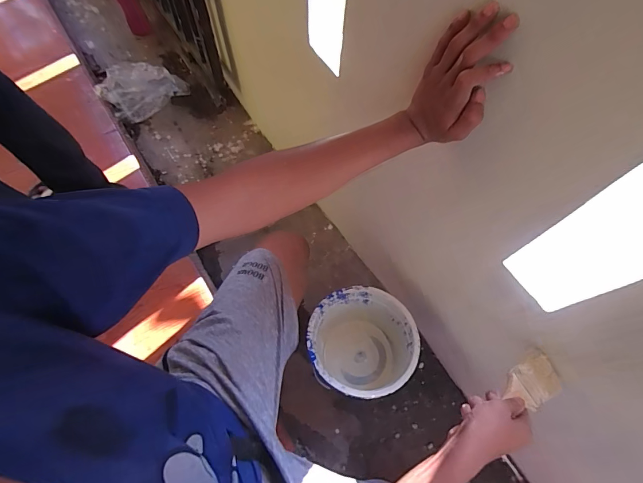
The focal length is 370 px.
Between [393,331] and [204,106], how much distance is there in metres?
1.053

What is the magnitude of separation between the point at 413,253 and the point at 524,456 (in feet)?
1.701

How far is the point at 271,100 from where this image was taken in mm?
1370

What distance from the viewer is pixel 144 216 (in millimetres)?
304

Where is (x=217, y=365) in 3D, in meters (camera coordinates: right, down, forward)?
(-0.176, 0.209, 0.624)

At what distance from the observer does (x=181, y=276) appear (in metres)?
1.014

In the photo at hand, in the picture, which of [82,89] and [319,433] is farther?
[82,89]

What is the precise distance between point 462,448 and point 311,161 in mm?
372

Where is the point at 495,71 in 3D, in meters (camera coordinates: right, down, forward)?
(0.176, -0.171, 0.373)

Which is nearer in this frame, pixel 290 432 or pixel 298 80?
pixel 290 432

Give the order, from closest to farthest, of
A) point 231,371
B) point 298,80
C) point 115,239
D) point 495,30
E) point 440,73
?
1. point 115,239
2. point 495,30
3. point 440,73
4. point 231,371
5. point 298,80

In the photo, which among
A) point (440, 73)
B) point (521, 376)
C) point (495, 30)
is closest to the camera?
point (495, 30)

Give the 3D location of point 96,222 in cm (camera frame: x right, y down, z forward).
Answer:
(-16.9, -1.4, 27.8)

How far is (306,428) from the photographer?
890 millimetres

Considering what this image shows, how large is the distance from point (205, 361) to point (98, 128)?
3.588 ft

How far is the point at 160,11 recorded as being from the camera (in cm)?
150.4

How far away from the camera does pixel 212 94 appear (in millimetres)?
1344

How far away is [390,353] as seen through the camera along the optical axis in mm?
934

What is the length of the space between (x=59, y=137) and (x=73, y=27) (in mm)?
1247

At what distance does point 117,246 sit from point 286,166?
19.5 centimetres

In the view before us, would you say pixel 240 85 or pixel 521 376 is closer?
pixel 521 376

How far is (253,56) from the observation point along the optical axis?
1227mm

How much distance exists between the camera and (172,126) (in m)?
1.321
